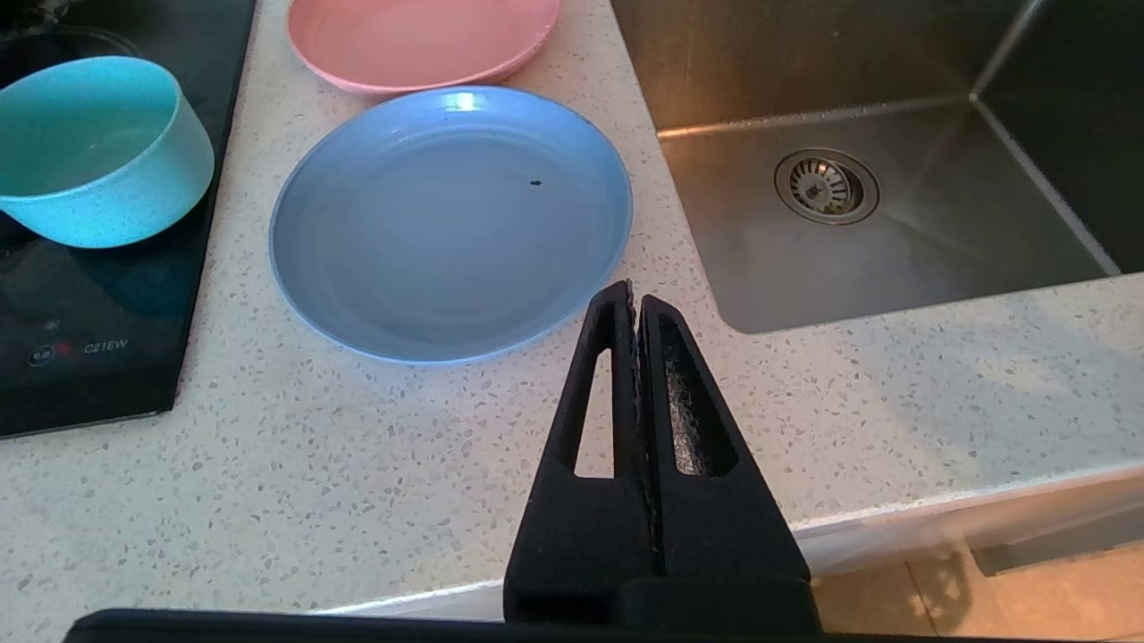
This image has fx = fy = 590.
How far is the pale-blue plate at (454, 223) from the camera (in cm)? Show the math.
Physical span: about 19.8 cm
Edge pixels: (274, 275), (627, 175)
Span in the image = sqrt((627 - 274)^2 + (275 - 175)^2) = 367 px
Depth = focal length * physical span / span in the image = 590 * 19.8 / 367 = 31.8 cm
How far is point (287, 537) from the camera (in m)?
0.27
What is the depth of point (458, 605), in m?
0.27
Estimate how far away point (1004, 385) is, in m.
0.29
